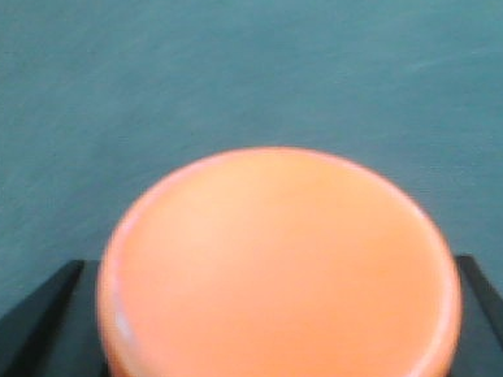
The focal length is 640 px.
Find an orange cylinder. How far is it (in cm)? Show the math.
Pixel: (278, 289)
Edge pixels: (98, 302), (459, 302)
Size in the image = 459 - 98 = 361 px
Real size ≈ 4.5 cm
Distance = focal length * real size / size in the image = 640 * 4.5 / 361 = 8.0 cm
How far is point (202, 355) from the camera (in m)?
0.075
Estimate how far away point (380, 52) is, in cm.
30.4
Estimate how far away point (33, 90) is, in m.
0.278
